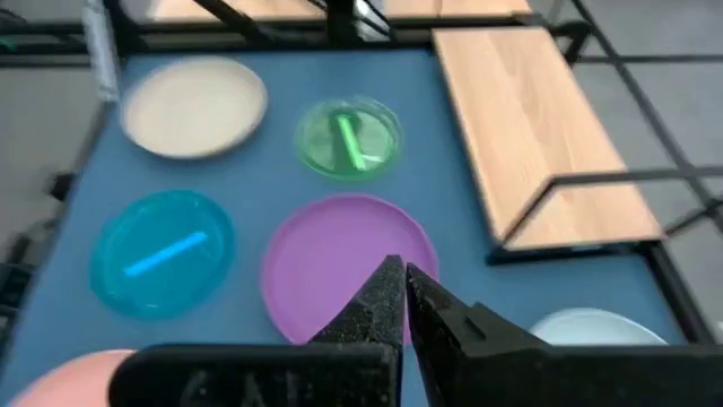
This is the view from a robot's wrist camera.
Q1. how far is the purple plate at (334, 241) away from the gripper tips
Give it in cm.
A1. Approximately 33.5 cm.

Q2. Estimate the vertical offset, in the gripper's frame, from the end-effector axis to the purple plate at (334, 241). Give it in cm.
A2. Down: 13.9 cm.

